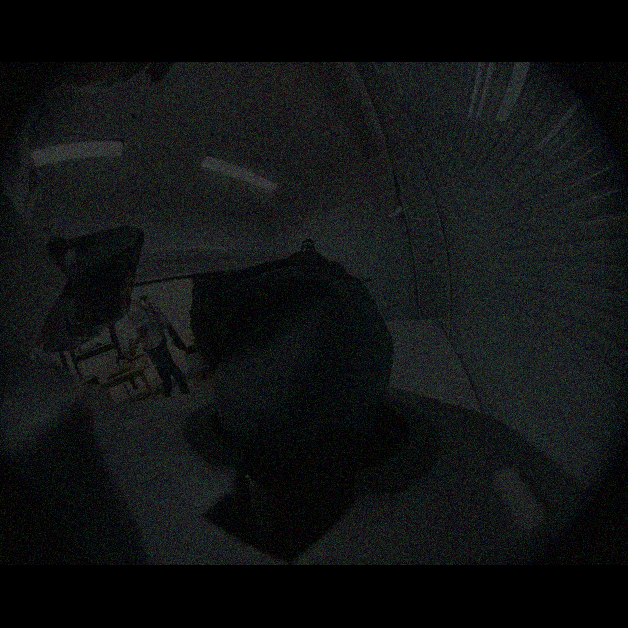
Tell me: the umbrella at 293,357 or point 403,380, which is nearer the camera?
umbrella at 293,357
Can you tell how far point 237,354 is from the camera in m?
0.08
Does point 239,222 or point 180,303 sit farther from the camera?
point 239,222
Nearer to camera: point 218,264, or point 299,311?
point 299,311
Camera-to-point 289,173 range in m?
2.30
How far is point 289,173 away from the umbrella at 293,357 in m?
3.55
